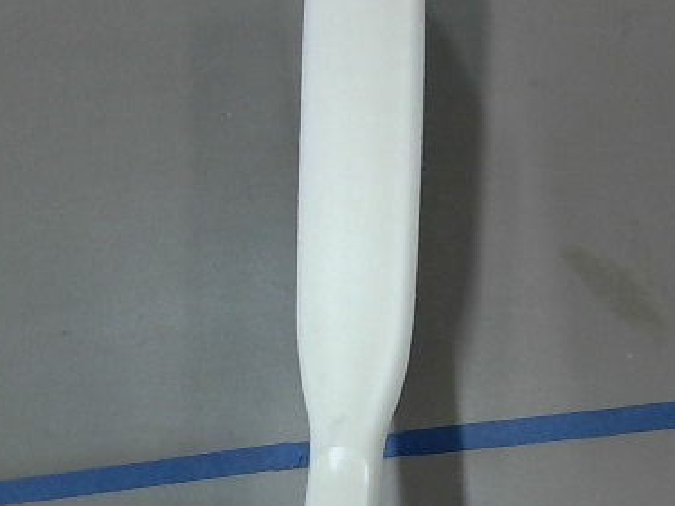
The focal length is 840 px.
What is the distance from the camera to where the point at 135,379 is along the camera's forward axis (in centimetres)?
32.1

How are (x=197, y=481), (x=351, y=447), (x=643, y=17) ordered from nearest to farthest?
(x=351, y=447) < (x=643, y=17) < (x=197, y=481)

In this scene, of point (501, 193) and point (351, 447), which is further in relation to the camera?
point (501, 193)

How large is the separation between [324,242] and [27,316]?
13.9 centimetres

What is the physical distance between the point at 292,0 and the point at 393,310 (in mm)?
130

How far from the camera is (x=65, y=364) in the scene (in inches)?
12.82

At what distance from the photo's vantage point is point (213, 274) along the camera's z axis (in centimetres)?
31.7

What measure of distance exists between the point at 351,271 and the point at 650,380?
4.69 inches

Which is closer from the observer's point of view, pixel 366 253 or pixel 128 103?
pixel 366 253

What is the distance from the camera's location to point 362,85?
254 millimetres

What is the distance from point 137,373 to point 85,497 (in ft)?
0.171

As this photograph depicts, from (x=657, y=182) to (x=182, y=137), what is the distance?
173 mm

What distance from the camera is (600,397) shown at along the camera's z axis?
28.9cm

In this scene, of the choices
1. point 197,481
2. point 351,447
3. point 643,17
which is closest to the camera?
point 351,447

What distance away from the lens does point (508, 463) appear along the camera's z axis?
29.4 centimetres

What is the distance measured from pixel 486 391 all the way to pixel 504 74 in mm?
114

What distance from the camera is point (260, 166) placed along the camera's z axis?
0.315 metres

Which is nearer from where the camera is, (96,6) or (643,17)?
(643,17)

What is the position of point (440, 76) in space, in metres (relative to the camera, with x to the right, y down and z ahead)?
(0.037, -0.063, 0.304)

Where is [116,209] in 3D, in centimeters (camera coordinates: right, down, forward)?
(-8.2, -1.6, 32.4)

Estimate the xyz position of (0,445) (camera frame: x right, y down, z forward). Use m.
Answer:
(-0.129, 0.074, 0.329)

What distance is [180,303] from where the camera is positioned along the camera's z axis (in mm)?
319

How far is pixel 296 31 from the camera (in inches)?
12.38
